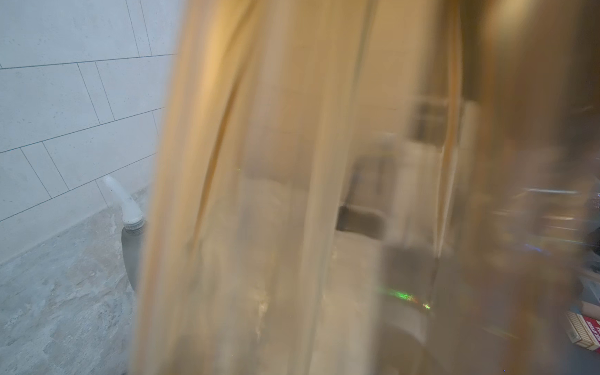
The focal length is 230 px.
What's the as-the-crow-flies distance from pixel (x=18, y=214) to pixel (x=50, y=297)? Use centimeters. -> 22.3
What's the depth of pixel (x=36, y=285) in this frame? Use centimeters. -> 41.8
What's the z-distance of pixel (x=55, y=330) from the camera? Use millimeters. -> 367
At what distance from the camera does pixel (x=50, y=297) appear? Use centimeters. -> 40.5
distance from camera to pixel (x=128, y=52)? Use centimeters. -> 57.5
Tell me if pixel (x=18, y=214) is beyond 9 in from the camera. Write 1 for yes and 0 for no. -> 1
